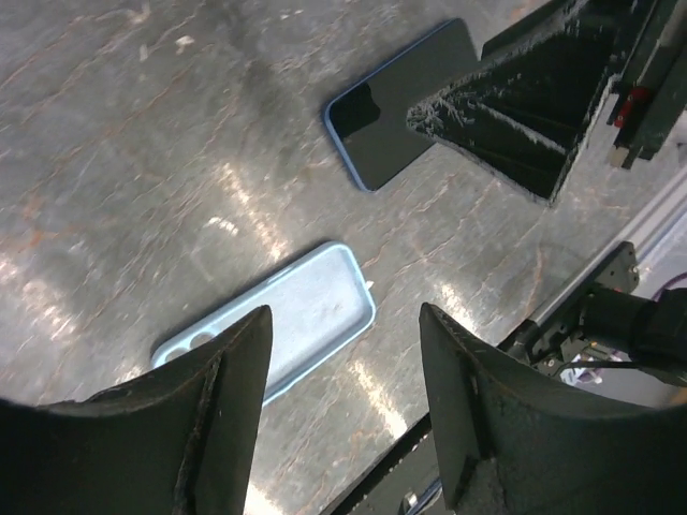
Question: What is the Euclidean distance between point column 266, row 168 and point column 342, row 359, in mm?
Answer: In the real scene, point column 266, row 168 and point column 342, row 359 are separated by 159 mm, point to point.

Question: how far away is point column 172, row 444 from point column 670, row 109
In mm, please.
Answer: The real-world distance between point column 670, row 109 and point column 172, row 444 is approximately 182 mm.

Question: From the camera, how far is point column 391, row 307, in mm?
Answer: The range from the camera to point column 391, row 307 is 348 mm.

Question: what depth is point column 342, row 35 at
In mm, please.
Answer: From the viewpoint of this photo, point column 342, row 35 is 280 mm away.

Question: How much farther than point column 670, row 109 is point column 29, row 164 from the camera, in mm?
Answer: In this image, point column 29, row 164 is behind point column 670, row 109 by roughly 64 mm.

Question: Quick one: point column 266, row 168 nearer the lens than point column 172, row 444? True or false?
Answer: False

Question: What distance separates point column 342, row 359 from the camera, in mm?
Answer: The distance from the camera to point column 342, row 359 is 334 mm.

